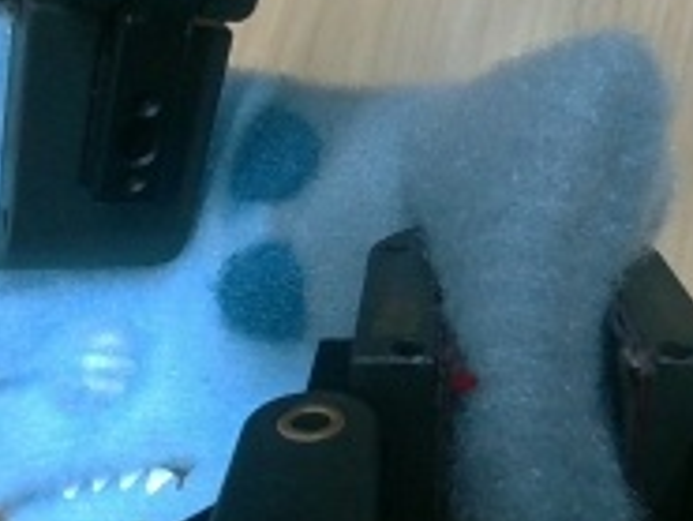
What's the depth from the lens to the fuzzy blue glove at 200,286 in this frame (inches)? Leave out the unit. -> 5.3
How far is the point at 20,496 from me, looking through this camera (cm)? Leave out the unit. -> 13.1
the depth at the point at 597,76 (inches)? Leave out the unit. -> 3.3
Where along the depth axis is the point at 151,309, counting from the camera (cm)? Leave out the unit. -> 13.4
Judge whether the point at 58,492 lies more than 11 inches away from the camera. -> Nope
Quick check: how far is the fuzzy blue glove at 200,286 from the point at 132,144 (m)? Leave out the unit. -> 0.033
